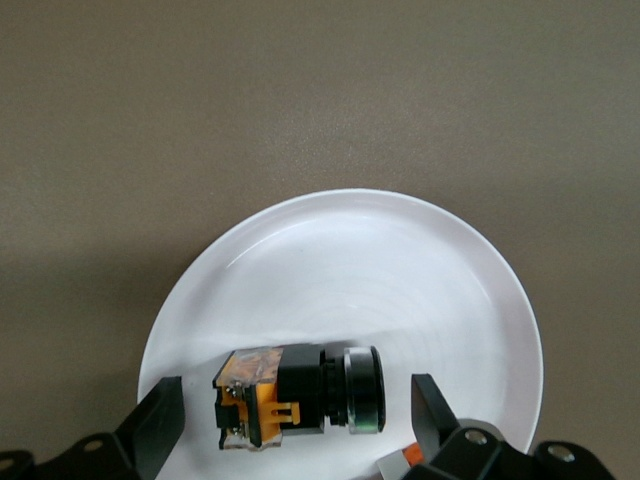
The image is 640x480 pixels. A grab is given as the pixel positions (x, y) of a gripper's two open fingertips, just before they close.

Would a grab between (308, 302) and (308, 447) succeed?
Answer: Yes

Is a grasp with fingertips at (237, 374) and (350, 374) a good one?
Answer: No

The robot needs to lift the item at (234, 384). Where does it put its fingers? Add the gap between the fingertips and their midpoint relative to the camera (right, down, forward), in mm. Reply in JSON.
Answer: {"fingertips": [[201, 399], [389, 353]], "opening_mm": 87, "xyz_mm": [-11, 60, 174]}

